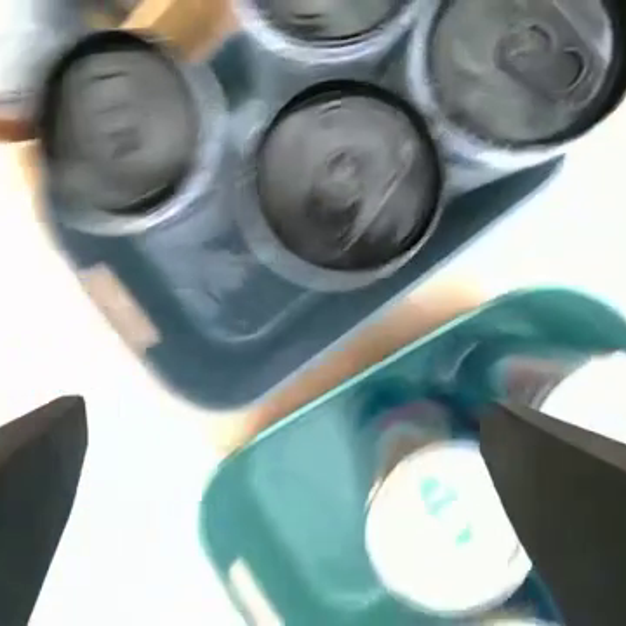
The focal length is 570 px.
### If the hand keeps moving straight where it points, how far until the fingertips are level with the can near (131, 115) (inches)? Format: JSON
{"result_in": 2.6}

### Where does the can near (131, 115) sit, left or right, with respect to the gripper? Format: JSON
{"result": "left"}

